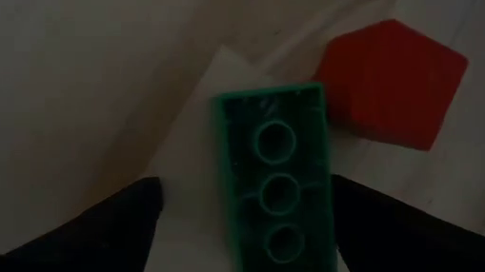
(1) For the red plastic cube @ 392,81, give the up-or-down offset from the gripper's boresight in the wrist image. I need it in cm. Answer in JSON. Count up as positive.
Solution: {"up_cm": 4.0}
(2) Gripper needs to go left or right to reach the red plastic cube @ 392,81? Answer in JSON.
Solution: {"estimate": "right"}
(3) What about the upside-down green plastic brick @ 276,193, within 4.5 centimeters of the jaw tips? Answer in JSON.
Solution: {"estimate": true}
